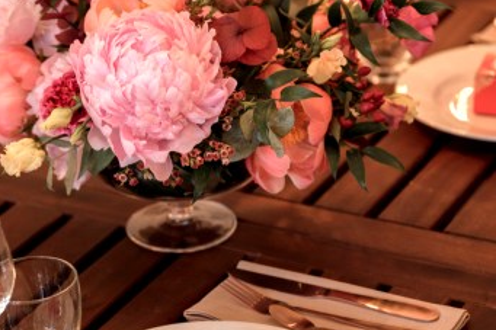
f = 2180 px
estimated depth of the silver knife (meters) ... 1.9
